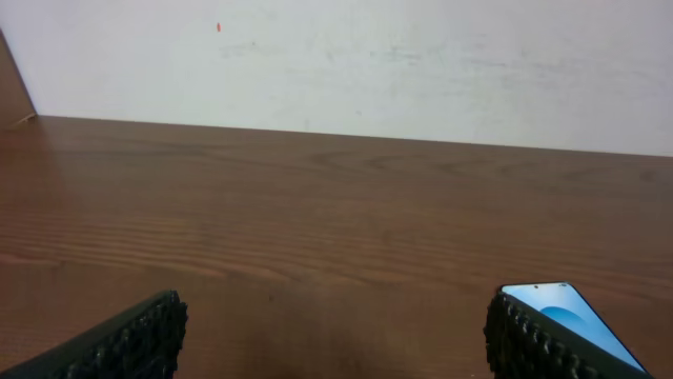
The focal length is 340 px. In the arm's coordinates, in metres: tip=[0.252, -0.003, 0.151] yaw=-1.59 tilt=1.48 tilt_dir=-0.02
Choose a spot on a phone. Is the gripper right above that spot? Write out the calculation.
Phone: pixel (554, 299)
Going straight down, the gripper lands: below the image
Offset right in the image ≈ 0.204 m
Offset up in the image ≈ 0.147 m
Image right, in the arm's axes = (cos(yaw), sin(yaw)) = (cos(-1.59), sin(-1.59)) = (-0.019, -1.000)
Image up, in the arm's axes = (-sin(yaw), cos(yaw)) = (1.000, -0.019)
Move = offset right × image right + offset up × image up = 0.204 × (-0.019, -1.000) + 0.147 × (1.000, -0.019) = (0.143, -0.207) m
Goal = tip + move = (0.252, -0.003) + (0.143, -0.207) = (0.395, -0.210) m
Length of the move = √(0.143² + (-0.207)²) = 0.252 m
Lined up (within 0.02 m)? 0.252 ≥ 0.02, so no
